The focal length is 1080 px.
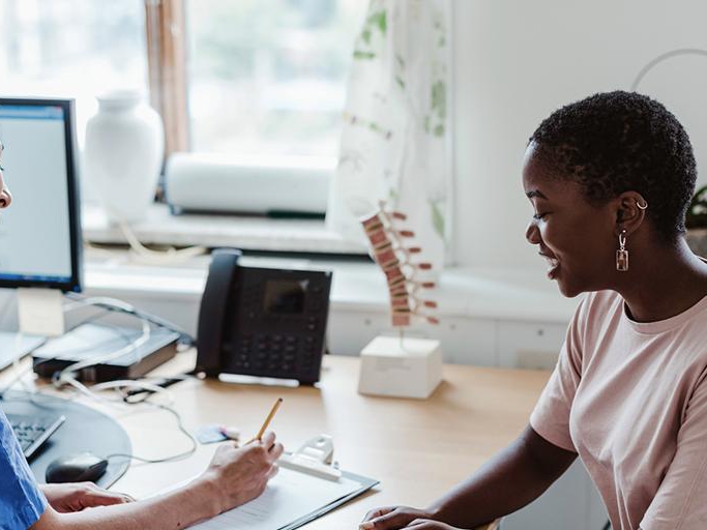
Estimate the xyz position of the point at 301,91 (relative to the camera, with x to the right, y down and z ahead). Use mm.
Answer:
(-129, -433, 2698)

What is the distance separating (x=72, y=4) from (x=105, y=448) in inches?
60.6

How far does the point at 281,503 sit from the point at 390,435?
1.04 feet

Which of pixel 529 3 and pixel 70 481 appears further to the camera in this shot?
pixel 529 3

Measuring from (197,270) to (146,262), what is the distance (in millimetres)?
147

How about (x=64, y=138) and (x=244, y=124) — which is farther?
(x=244, y=124)

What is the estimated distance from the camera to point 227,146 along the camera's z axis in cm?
276

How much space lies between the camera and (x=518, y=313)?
207 centimetres

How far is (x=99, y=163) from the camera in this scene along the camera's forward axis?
8.14ft

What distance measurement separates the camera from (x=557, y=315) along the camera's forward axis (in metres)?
2.04

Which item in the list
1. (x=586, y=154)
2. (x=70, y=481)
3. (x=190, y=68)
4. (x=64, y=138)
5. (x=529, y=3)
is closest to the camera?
(x=586, y=154)

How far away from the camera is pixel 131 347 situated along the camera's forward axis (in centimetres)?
204

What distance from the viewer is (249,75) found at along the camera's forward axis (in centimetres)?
273

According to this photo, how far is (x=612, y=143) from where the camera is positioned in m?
1.23

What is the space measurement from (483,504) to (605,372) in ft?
0.79

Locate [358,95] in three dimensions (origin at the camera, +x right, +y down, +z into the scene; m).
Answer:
(0.01, -0.35, 2.24)

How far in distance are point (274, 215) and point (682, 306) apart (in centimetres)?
146

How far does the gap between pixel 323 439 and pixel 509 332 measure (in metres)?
0.63

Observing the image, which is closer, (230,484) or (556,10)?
(230,484)

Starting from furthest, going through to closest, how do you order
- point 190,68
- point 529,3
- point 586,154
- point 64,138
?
point 190,68
point 529,3
point 64,138
point 586,154

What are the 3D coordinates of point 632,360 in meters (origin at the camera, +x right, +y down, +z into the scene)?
(0.35, 0.12, 1.33)

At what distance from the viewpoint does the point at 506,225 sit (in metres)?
2.35

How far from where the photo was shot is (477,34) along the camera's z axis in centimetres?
229
